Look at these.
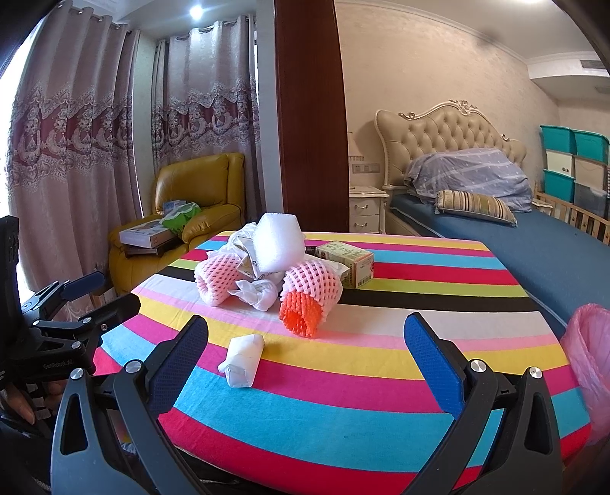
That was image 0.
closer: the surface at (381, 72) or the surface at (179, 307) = The surface at (179, 307)
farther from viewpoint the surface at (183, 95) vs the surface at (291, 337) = The surface at (183, 95)
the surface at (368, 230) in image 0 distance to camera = 71 in
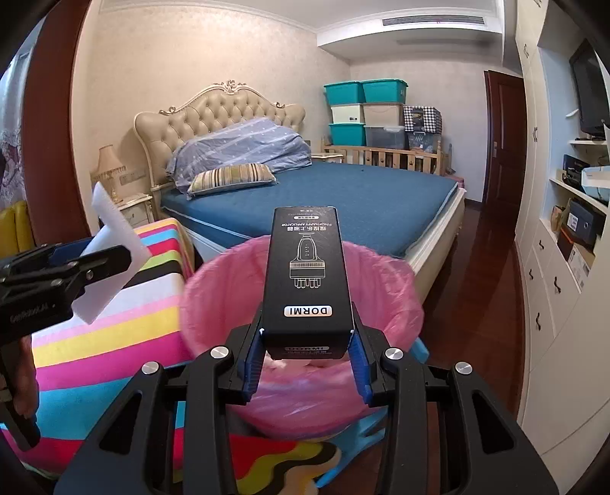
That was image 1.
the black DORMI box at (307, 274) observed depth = 4 in
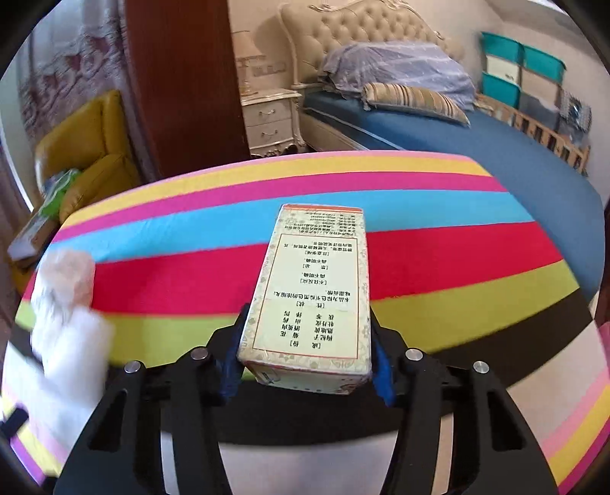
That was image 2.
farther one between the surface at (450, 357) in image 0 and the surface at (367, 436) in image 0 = The surface at (367, 436) in image 0
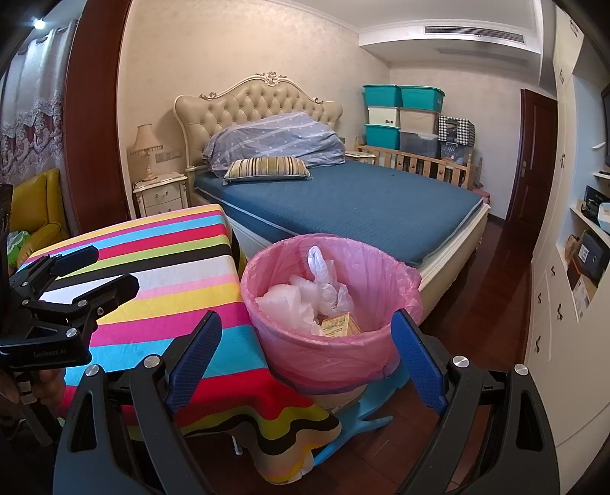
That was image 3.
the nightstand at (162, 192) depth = 60 in
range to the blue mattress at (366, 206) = 40 in
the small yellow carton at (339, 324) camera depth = 13 in
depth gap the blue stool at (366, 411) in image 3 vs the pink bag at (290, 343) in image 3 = 11 in
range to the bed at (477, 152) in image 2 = 25 in
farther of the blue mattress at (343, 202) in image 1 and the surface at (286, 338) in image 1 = The blue mattress at (343, 202) in image 1
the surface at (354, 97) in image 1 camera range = 102 in
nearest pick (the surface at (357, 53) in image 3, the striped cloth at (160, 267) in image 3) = The striped cloth at (160, 267) in image 3
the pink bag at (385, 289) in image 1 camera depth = 9 in
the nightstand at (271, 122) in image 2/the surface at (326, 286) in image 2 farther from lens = The nightstand at (271, 122) in image 2
